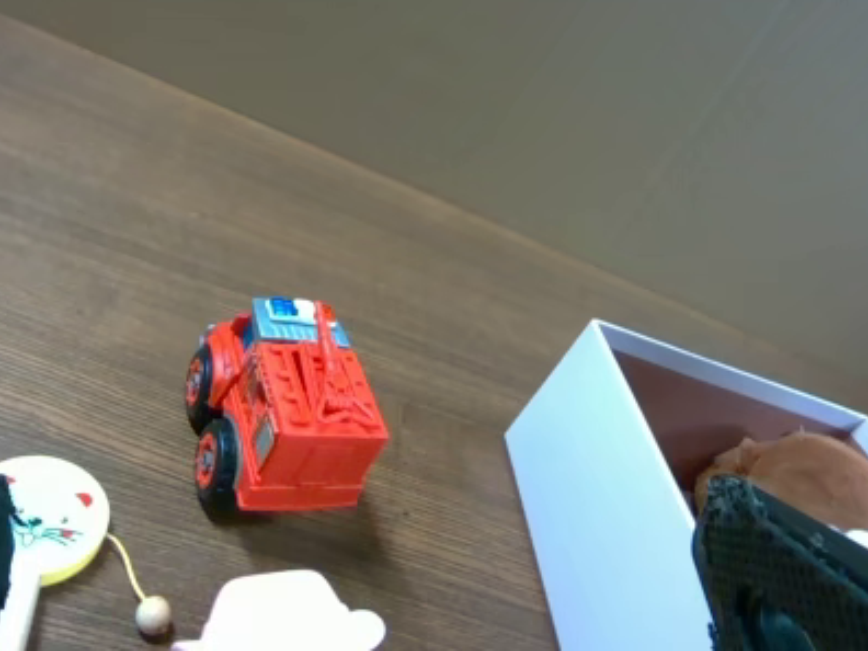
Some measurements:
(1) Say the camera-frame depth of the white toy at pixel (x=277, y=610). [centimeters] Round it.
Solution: 22cm.
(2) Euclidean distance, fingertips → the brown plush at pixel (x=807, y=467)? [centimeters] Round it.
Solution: 35cm.
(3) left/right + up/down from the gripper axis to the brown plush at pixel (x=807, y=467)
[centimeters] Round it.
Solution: 23cm to the right, 18cm down.
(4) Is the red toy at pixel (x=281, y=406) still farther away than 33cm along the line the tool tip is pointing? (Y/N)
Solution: N.
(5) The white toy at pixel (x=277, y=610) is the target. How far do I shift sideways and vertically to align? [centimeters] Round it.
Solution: 3cm to the left, 12cm down.
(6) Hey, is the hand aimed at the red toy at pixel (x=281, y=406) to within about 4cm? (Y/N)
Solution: N.
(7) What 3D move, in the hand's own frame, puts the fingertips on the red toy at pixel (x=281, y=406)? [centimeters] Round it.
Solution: 3cm to the left, 9cm down, 14cm forward.
